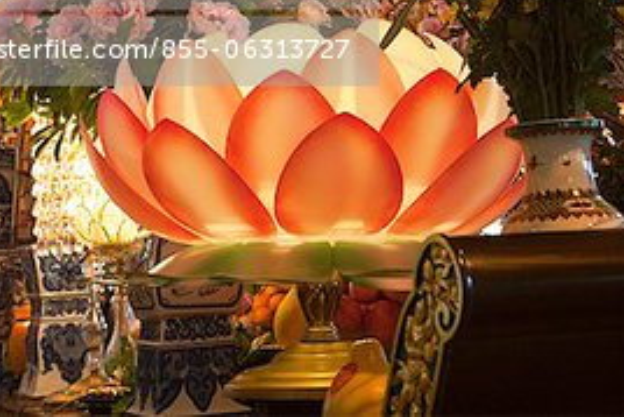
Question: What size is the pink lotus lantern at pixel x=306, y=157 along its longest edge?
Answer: 47 cm

